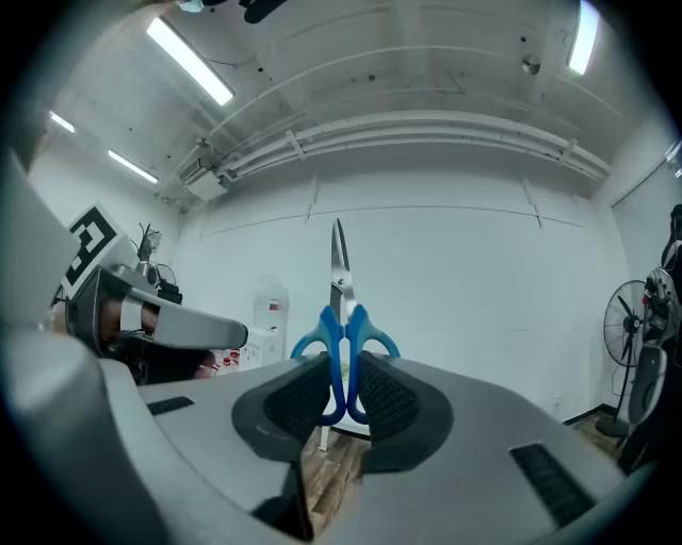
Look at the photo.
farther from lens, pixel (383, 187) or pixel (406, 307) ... pixel (383, 187)
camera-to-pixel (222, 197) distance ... 2.63 m
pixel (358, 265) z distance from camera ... 1.42 m
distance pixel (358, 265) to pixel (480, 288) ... 1.04 m
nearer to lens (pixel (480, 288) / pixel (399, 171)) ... pixel (480, 288)
